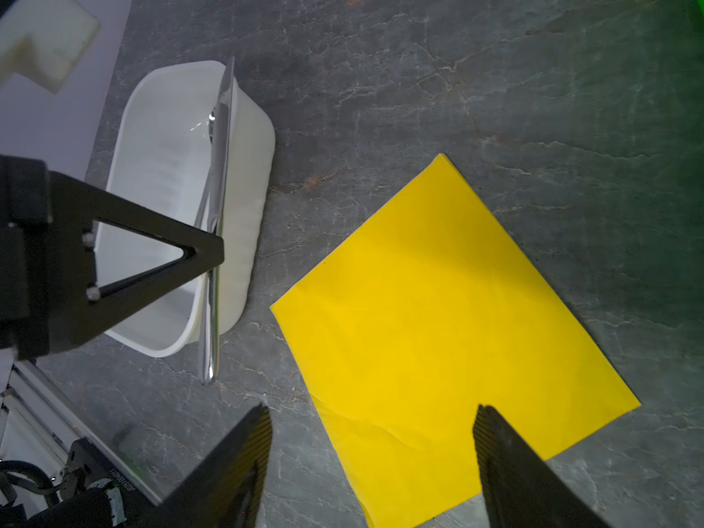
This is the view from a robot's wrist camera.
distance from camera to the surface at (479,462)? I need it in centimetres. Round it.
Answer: 9 cm
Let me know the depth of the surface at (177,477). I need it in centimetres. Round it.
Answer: 33 cm
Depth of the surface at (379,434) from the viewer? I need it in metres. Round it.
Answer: 0.23 m
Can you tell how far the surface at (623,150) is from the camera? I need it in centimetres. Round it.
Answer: 18 cm
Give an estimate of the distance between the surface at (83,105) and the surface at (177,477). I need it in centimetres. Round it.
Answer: 50 cm
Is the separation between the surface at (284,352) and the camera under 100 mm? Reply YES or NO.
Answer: NO
